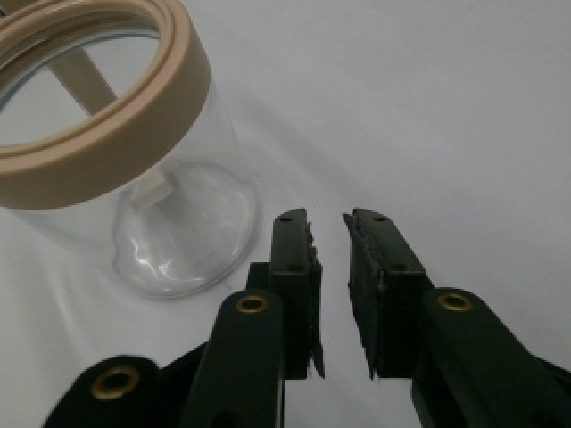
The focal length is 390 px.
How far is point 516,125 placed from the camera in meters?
0.186

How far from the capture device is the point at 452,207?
170mm

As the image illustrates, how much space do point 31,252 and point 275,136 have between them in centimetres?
13.7

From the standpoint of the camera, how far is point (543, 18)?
0.222 metres

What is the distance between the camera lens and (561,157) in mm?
173

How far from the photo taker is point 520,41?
21.5 cm

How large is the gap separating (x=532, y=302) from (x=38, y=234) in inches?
9.01

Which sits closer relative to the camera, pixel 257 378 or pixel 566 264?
pixel 257 378

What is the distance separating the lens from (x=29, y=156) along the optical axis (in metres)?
0.097

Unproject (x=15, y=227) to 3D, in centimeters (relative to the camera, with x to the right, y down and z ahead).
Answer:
(-14.1, 0.7, 20.6)

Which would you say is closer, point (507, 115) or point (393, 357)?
point (393, 357)

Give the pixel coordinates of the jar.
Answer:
[177, 222]

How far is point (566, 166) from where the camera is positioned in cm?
17.1

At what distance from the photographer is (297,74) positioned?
0.755ft

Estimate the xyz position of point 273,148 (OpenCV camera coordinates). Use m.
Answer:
(-0.006, -0.034, 0.204)

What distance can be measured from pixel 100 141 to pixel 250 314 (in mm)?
60

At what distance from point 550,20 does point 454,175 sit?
0.423 feet

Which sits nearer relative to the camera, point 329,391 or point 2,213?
point 329,391
